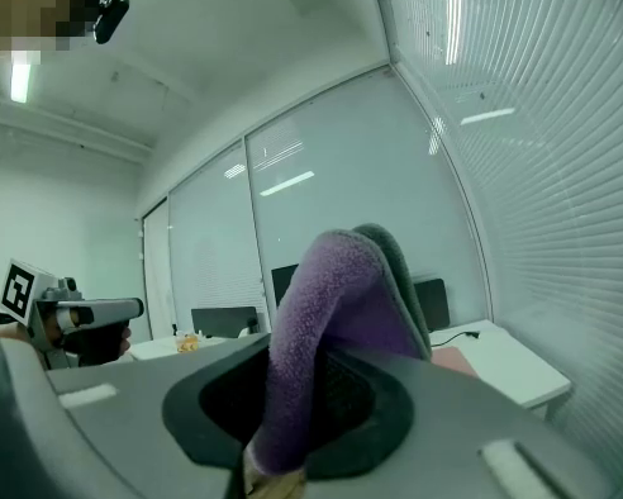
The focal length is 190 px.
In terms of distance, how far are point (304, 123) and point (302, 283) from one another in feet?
4.817

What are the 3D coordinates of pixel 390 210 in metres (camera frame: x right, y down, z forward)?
(0.430, -0.206, 0.999)

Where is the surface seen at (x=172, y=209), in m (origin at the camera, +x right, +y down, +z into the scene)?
(-1.604, -0.458, 1.889)

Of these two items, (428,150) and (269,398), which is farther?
(428,150)

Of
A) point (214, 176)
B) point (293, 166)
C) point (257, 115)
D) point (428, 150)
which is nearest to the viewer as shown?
point (428, 150)

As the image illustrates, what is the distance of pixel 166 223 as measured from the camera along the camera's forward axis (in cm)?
201.2

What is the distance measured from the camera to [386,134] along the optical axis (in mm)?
1011

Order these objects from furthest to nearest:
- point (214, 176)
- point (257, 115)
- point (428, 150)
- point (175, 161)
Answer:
point (175, 161), point (214, 176), point (257, 115), point (428, 150)

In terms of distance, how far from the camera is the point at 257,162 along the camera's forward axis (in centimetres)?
138.2

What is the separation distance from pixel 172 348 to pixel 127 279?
184.8 cm

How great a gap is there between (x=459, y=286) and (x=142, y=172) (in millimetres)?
4127

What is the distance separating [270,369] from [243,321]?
4.589 feet

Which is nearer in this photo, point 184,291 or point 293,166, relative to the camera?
point 293,166

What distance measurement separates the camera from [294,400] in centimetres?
8.1

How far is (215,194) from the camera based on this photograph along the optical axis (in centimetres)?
156.7

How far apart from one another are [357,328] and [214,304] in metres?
1.698

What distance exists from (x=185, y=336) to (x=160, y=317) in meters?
1.727

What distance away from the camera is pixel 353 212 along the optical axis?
107.9 cm

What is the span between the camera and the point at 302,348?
0.280 feet

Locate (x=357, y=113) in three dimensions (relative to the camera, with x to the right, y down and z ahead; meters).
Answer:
(0.314, -0.881, 1.083)

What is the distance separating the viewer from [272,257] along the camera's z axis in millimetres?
1282

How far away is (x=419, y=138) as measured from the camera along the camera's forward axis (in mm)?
935

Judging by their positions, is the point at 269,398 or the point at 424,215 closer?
the point at 269,398
